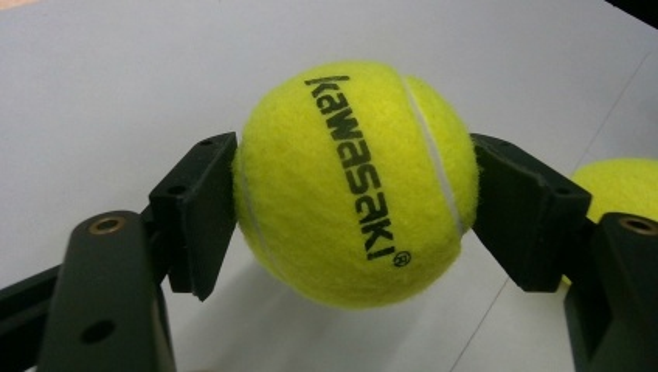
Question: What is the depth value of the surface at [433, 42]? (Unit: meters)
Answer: 0.258m

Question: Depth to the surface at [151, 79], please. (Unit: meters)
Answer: 0.187m

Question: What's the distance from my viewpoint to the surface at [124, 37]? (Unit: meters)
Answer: 0.201m

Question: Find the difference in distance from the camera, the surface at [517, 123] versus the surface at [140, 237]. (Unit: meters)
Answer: 0.160m

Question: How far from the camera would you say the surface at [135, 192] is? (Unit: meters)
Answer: 0.151m

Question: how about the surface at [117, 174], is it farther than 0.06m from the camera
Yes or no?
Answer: yes

